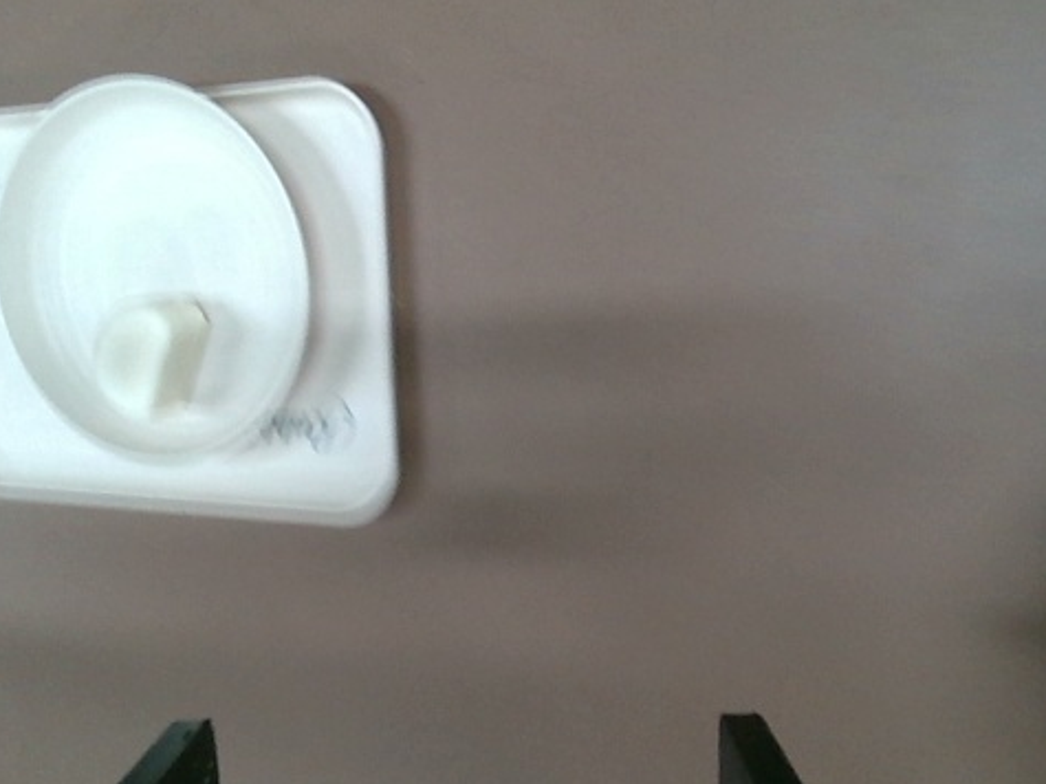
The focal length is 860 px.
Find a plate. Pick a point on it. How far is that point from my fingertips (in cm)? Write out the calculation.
Where the fingertips would meet: pixel (469, 732), depth ≈ 16.4 cm
Plate: pixel (146, 221), depth ≈ 46.1 cm
Ahead = object depth - fingertip depth = 46.1 - 16.4 = 29.7 cm
Right of the fingertips ≈ -19.5 cm
Down from the fingertips ≈ -16.9 cm
Distance = sqrt(ahead^2 + right^2 + down^2) = sqrt(29.7^2 + (-19.5)^2 + (-16.9)^2) = 39.3 cm
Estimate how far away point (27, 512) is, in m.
0.53
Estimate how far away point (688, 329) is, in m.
0.39
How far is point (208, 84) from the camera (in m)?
0.44
